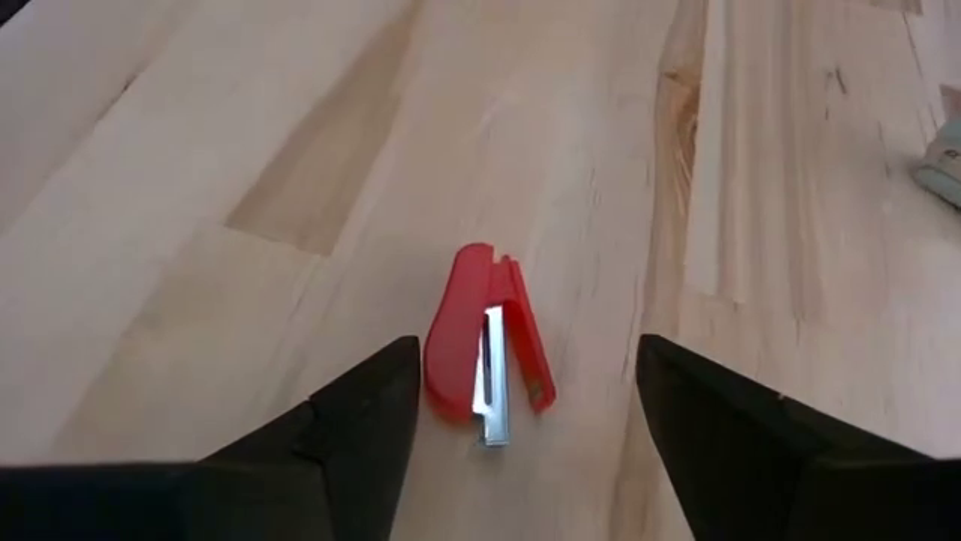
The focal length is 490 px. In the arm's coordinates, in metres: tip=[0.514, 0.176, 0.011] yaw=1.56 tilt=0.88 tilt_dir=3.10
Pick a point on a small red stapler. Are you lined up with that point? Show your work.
Small red stapler: pixel (484, 350)
Going straight down, the gripper lands at: (535, 362)
Offset right in the image ≈ -0.012 m
Offset up in the image ≈ 0.000 m
Image right, in the arm's axes = (cos(yaw), sin(yaw)) = (cos(1.56), sin(1.56)) = (0.011, 1.000)
Image up, in the arm's axes = (-sin(yaw), cos(yaw)) = (-1.000, 0.011)
Move = offset right · image right + offset up · image up = -0.012 · (0.011, 1.000) + 0.000 · (-1.000, 0.011) = (0.000, -0.012) m
Target = tip + move = (0.514, 0.176) + (0.000, -0.012) = (0.514, 0.164) m
Distance to move = √(0.000² + (-0.012)²) = 0.012 m
Lined up (within 0.02 m)? 0.012 < 0.02, so yes
